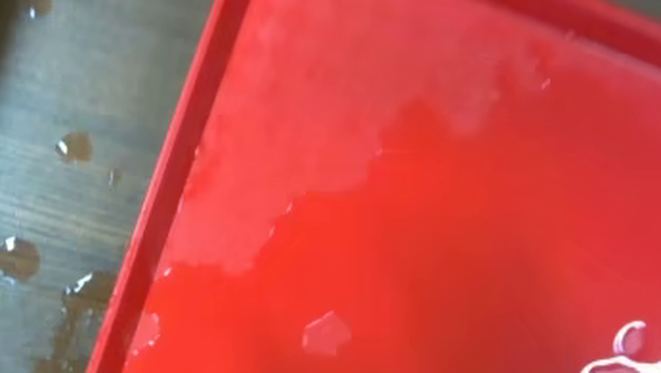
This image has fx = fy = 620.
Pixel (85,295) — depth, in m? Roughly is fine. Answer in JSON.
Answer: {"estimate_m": 0.26}
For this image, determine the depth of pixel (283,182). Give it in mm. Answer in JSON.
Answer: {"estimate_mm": 274}
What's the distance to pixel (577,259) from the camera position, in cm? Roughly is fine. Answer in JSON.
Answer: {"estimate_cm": 30}
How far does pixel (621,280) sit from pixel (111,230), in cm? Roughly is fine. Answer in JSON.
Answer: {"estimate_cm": 24}
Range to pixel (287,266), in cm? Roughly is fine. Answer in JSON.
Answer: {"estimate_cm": 27}
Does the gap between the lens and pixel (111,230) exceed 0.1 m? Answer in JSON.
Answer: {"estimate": true}
